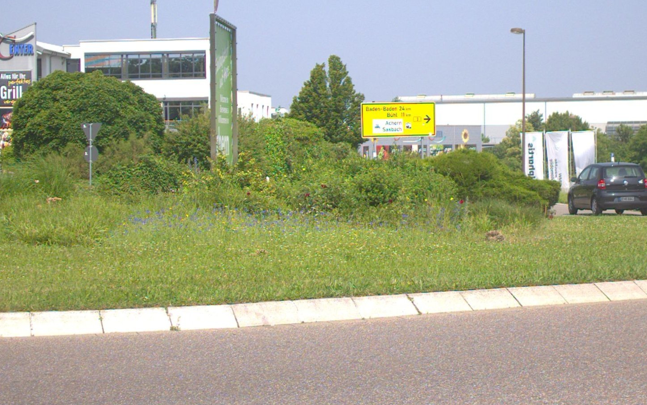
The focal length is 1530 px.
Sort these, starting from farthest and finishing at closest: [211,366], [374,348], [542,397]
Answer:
[374,348], [211,366], [542,397]

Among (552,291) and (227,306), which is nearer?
(227,306)

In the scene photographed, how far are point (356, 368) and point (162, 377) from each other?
1.25 metres

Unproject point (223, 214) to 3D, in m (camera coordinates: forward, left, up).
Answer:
(17.24, 1.13, -0.14)

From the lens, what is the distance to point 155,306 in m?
11.7

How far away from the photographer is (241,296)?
12007 mm

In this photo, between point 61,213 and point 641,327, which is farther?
point 61,213

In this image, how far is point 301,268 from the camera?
14270mm

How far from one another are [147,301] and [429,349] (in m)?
2.49

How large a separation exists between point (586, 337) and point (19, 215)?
8.23 meters

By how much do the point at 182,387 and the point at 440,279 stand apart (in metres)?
4.75

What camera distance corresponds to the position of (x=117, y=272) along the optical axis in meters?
13.8

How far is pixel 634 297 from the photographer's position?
13502 mm

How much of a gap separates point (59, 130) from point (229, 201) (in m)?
41.4

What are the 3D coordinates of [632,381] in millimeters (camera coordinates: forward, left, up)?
(9344, -1886, -1082)

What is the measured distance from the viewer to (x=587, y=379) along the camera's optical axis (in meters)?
9.28

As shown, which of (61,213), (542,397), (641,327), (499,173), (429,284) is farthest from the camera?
(499,173)

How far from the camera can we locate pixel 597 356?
33.3 ft

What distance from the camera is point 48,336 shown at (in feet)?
36.6

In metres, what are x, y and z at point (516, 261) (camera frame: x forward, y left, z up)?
(15.27, -1.93, -0.58)

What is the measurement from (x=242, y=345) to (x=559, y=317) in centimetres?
292

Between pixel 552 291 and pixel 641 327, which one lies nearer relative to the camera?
pixel 641 327

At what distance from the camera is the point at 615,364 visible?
10.1 metres
